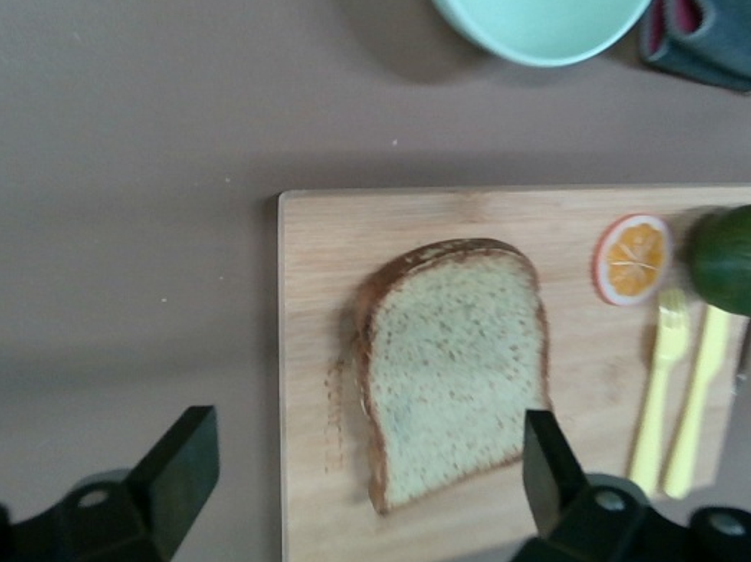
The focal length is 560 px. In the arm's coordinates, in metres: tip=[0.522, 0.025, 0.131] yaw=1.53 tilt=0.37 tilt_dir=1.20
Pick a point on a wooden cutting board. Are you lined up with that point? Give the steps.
Wooden cutting board: at (324, 306)
Spot straight below the gripper: (303, 292)
Gap right in the image ≈ 0.010 m
Gap up in the image ≈ -0.010 m
Image right, in the arm's axes = (cos(yaw), sin(yaw)) = (cos(1.53), sin(1.53)) = (0.041, 0.999)
Image up, in the arm's axes = (-sin(yaw), cos(yaw)) = (-0.999, 0.041)
Move = gap right * image right + gap up * image up = 0.010 * (0.041, 0.999) + (-0.010) * (-0.999, 0.041) = (0.010, 0.010) m
Goal = tip + move = (0.522, 0.025) + (0.010, 0.010) = (0.532, 0.035) m
Distance to move = sqrt(0.010^2 + 0.010^2) = 0.014 m
Lined up (within 0.02 m)? 0.014 < 0.02, so yes
